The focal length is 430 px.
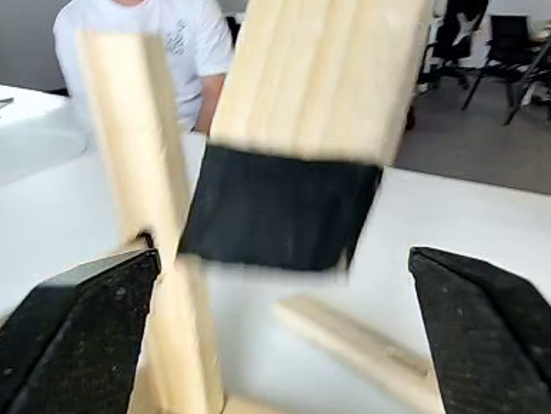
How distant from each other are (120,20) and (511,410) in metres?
1.263

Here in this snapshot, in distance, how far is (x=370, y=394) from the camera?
293mm

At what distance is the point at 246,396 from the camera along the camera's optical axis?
287mm

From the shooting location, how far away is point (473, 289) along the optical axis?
7.2cm

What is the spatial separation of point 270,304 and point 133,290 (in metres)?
0.297

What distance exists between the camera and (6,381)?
0.053 m

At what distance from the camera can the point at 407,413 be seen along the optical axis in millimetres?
280

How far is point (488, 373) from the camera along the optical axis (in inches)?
2.59

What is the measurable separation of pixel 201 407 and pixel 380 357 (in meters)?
0.137

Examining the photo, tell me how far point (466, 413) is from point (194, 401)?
0.189 m

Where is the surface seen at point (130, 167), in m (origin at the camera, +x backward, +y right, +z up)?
(-0.201, -0.067, 0.018)

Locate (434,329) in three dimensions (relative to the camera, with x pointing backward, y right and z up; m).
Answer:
(-0.087, 0.032, -0.025)

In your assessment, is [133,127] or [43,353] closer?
[43,353]

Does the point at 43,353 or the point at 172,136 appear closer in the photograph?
the point at 43,353

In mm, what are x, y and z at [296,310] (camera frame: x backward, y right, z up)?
(-352, 17, -86)

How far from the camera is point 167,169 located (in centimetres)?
19.7

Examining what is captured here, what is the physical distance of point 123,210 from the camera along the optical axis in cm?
21.1

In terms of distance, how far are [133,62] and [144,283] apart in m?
0.124

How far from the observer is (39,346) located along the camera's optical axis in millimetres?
58

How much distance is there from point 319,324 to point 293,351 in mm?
29
